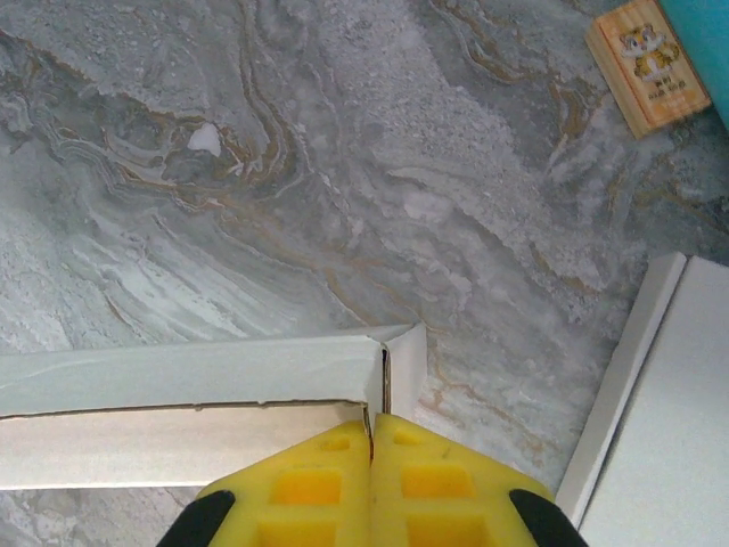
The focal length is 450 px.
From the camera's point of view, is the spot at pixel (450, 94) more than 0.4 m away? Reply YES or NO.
NO.
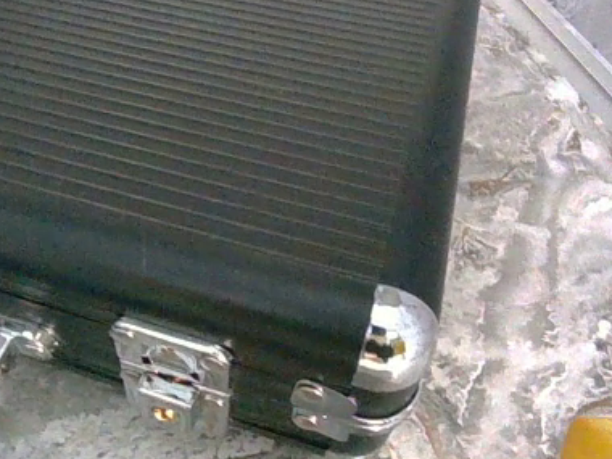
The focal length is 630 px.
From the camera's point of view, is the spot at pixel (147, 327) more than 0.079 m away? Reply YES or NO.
YES.
